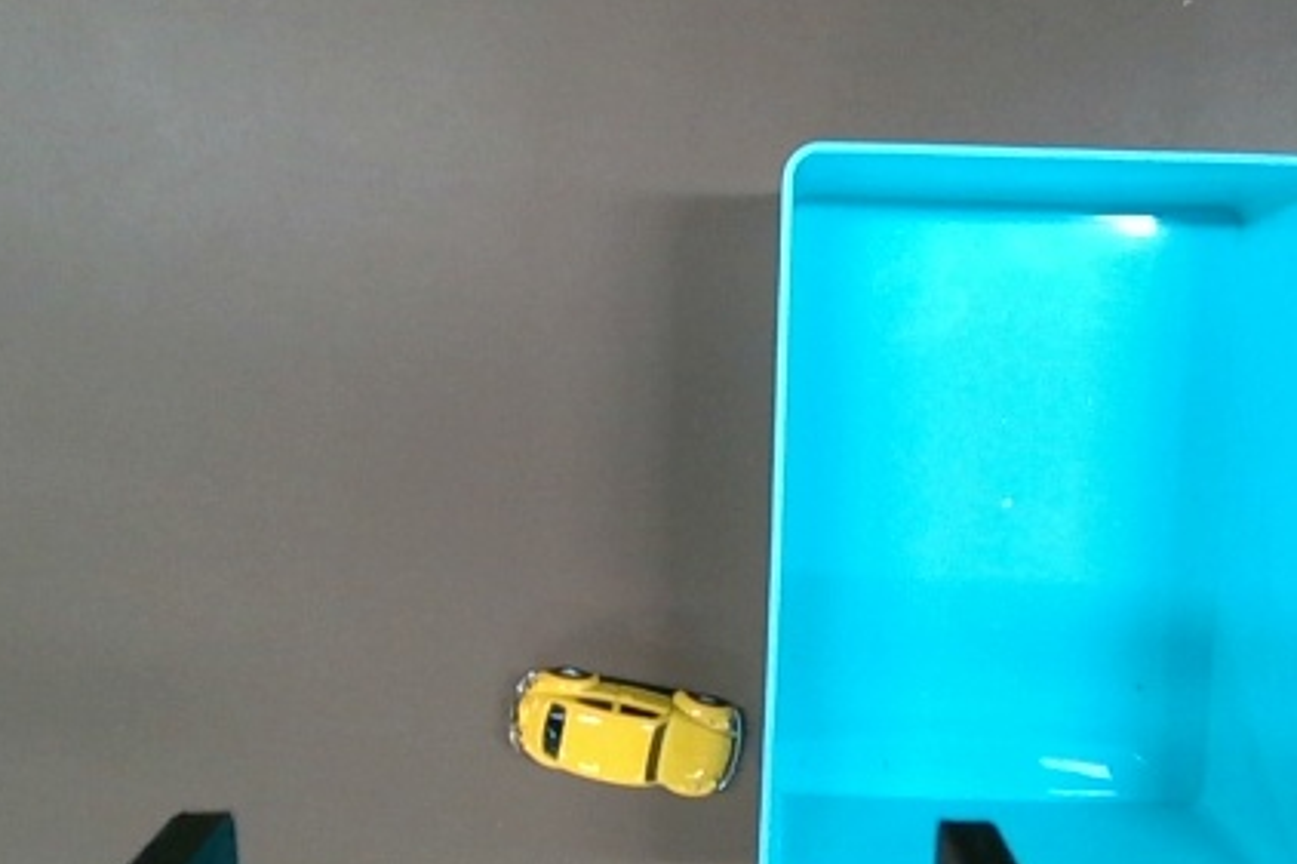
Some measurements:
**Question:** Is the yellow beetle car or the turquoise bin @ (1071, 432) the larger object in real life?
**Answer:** the turquoise bin

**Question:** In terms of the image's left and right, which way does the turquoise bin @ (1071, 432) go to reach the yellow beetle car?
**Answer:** left

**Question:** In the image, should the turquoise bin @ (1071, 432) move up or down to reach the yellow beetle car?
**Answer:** down

